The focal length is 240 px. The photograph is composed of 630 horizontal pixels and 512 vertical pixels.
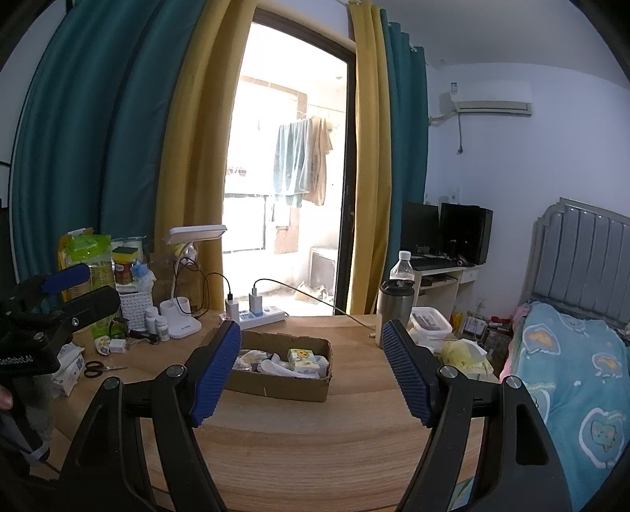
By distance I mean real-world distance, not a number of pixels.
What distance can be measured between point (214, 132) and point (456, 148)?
212.1cm

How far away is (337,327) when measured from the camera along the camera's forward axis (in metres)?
0.678

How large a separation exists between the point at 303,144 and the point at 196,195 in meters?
1.281

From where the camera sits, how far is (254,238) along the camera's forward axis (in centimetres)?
222.1

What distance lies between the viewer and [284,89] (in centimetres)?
171.2

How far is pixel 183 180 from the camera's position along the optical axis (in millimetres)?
683

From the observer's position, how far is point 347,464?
25.3 cm

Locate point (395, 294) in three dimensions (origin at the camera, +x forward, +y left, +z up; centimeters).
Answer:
(51.8, -18.9, -8.3)

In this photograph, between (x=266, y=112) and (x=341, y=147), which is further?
(x=266, y=112)

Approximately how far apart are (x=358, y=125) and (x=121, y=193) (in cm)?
110.5

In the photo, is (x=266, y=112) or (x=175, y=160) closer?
(x=175, y=160)

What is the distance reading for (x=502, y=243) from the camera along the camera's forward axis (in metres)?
1.598

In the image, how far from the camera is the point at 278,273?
2.390 meters

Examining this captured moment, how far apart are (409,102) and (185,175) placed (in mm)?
1636

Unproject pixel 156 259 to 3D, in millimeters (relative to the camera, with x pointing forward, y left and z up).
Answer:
(616, 456, -6)

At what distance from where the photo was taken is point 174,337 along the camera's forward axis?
534 mm

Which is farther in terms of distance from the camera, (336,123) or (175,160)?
(336,123)

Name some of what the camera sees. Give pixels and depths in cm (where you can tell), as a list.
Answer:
- clear water bottle (402, 270)
- air conditioner (490, 101): 133.8 cm
- white power strip (254, 320): 64.9 cm
- steel tumbler (395, 311): 52.5 cm
- white desk lamp (195, 236): 47.9 cm
